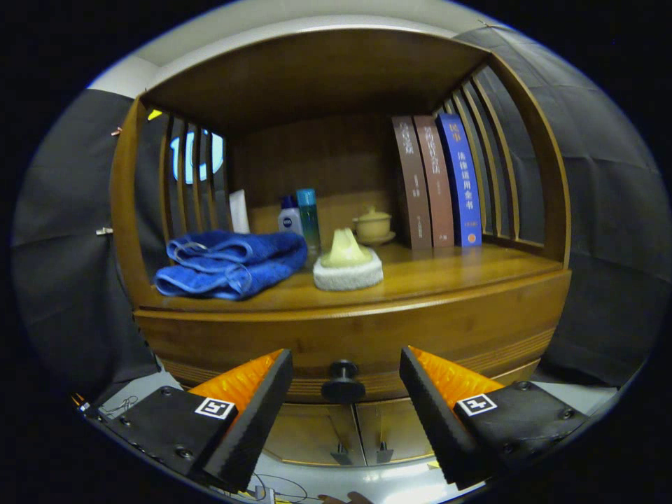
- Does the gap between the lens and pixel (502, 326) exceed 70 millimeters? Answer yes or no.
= yes
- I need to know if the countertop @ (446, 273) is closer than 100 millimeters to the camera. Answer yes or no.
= no
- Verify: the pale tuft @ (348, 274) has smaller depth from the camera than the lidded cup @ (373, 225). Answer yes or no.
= yes
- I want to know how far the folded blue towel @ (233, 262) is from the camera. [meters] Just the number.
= 0.250
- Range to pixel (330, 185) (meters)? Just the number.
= 0.512
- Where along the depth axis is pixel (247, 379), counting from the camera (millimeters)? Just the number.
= 95
